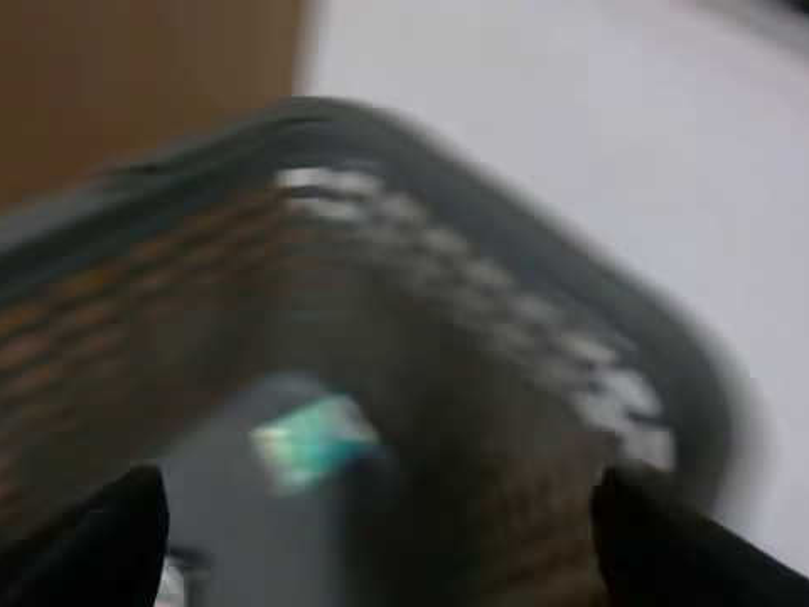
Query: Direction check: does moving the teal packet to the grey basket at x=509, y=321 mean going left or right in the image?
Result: right
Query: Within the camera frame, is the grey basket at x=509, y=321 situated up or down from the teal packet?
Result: up
